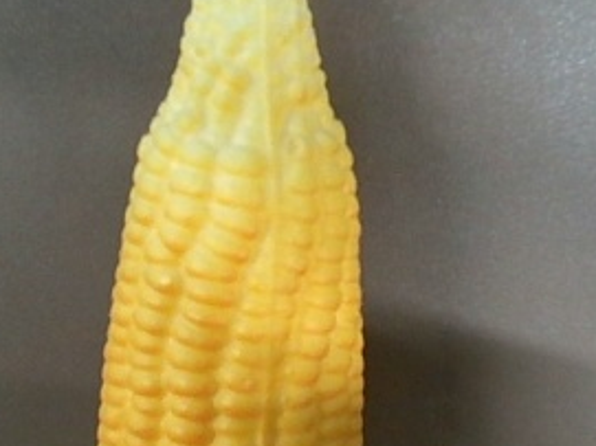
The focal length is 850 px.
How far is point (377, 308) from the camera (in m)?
0.172
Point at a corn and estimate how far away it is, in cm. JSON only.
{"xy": [227, 420], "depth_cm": 13.1}
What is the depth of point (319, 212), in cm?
13.3
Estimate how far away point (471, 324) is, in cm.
17.2
